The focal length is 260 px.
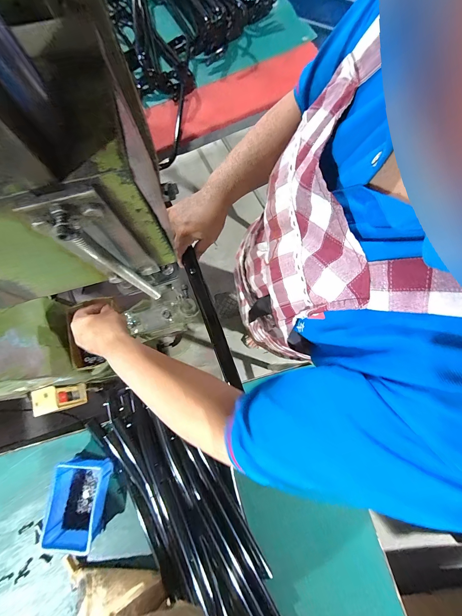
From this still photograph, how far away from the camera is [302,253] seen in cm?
24.6

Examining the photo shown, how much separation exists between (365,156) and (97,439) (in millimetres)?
684

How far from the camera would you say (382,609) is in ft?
1.728

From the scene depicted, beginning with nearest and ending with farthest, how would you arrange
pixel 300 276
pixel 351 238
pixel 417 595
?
pixel 351 238, pixel 300 276, pixel 417 595

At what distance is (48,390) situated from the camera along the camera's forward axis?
0.534 m

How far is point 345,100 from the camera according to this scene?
0.707ft

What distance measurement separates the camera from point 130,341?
372 mm

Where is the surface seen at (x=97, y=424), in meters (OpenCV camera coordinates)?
(-0.296, 0.259, 0.583)

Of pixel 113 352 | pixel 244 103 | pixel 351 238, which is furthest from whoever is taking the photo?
pixel 244 103

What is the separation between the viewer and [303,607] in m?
0.494

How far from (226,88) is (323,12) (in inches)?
49.16

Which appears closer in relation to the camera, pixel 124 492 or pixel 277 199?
pixel 277 199

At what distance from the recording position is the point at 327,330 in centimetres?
23.3

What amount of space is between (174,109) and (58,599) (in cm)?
113.3

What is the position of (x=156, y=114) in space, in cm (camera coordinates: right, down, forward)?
(-19.8, -51.7, 67.4)

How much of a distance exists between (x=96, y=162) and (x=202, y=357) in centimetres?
121.5

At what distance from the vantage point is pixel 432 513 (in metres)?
0.151

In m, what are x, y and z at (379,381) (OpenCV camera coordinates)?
(0.101, 0.049, 0.172)

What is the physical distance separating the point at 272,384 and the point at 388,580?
0.603 metres

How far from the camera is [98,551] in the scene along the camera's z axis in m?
0.539

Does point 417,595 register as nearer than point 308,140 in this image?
No

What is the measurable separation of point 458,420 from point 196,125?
767 millimetres

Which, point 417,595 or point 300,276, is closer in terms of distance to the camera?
point 300,276
